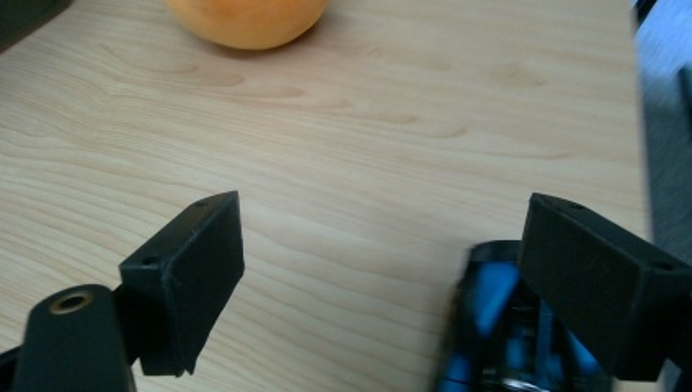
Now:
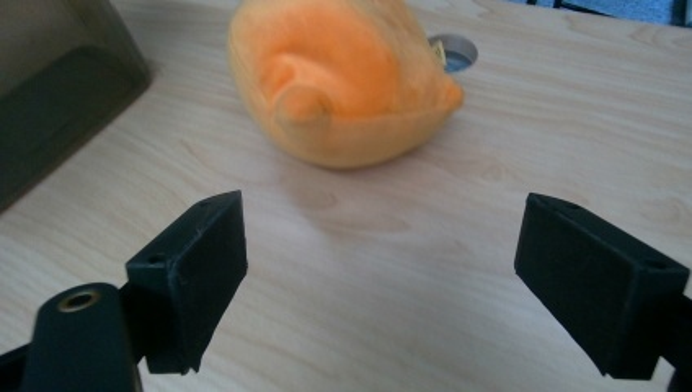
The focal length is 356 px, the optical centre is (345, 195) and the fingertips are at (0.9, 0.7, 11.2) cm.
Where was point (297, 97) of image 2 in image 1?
out of view
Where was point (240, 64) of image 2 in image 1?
out of view
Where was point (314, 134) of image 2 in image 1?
out of view
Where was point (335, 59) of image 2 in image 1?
out of view
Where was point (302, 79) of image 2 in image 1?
out of view
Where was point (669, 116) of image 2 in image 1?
[517, 10]
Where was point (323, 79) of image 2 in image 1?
out of view
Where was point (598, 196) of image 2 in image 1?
[460, 63]
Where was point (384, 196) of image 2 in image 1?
[284, 74]
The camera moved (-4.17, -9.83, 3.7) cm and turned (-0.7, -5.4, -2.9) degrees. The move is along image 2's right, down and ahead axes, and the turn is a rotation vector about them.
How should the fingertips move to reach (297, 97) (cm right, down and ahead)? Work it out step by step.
Match in image 1: out of view, so can't triangulate
Estimated depth ~ 17.1 cm
Right of the camera = (x - centre x) * depth / focal length = (297 - 345) * 17.1 / 356 = -2.3 cm
Down from the camera = (y - centre y) * depth / focal length = (97 - 195) * 17.1 / 356 = -4.7 cm
From the fingertips = (right, down, depth) - fingertips = (-2.3, -4.7, 17.1) - (0.9, 0.7, 11.2) = (-3.2, -5.4, 5.9) cm
Between the fingers? no
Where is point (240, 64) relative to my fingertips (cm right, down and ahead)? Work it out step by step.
Match in image 1: out of view, so can't triangulate
Estimated depth ~ 19.2 cm
Right of the camera = (x - centre x) * depth / focal length = (240 - 345) * 19.2 / 356 = -5.7 cm
Down from the camera = (y - centre y) * depth / focal length = (64 - 195) * 19.2 / 356 = -7.1 cm
From the fingertips = (right, down, depth) - fingertips = (-5.7, -7.1, 19.2) - (0.9, 0.7, 11.2) = (-6.6, -7.8, 8.0) cm
Between the fingers? no
